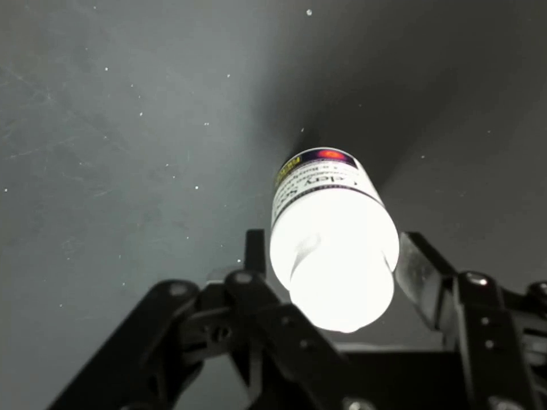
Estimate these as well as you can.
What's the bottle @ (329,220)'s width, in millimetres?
The bottle @ (329,220) is roughly 54 millimetres across.

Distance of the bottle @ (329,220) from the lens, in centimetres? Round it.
In this image, the depth of the bottle @ (329,220) is roughly 17 centimetres.

